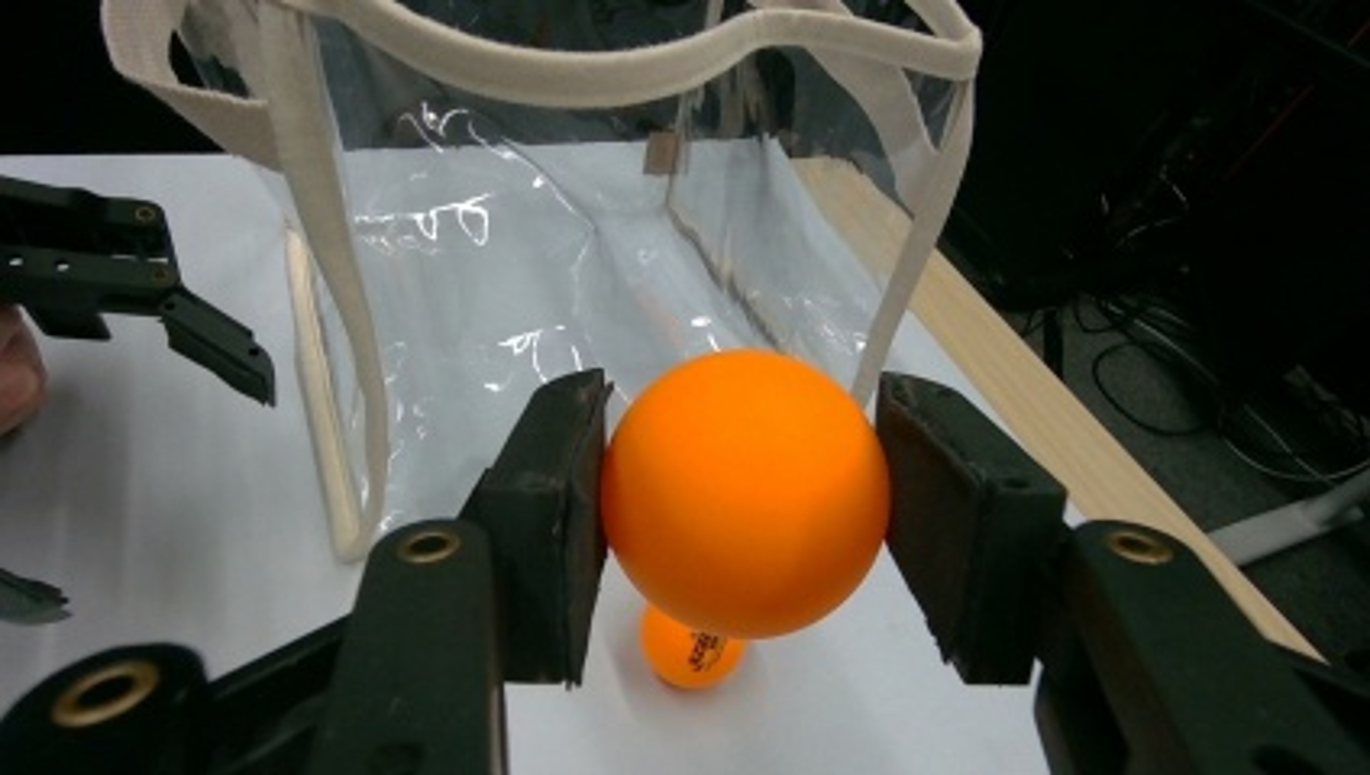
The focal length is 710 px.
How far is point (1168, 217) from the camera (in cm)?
166.9
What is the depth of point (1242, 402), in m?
1.444
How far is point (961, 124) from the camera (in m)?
0.218
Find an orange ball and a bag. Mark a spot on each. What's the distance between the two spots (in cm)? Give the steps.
Orange ball: pixel (744, 485), depth: about 8.0 cm
Bag: pixel (441, 124), depth: about 42.7 cm
Difference across the image: about 23.1 cm
Depth difference = 42.7 - 8.0 = 34.7 cm
Distance = sqrt(difference across the image^2 + depth difference^2) = sqrt(23.1^2 + 34.7^2) = 41.7 cm
